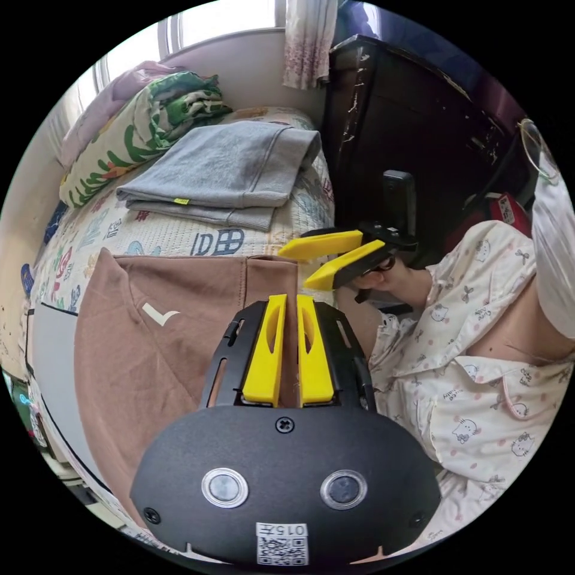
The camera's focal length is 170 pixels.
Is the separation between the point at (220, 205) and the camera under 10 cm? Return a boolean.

False

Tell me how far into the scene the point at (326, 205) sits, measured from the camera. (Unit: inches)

16.3 in

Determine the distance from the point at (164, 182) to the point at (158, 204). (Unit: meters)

0.062 m

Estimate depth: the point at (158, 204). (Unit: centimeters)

31.4 cm

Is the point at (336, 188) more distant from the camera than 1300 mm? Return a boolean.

False

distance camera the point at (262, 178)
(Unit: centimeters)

31.6 cm

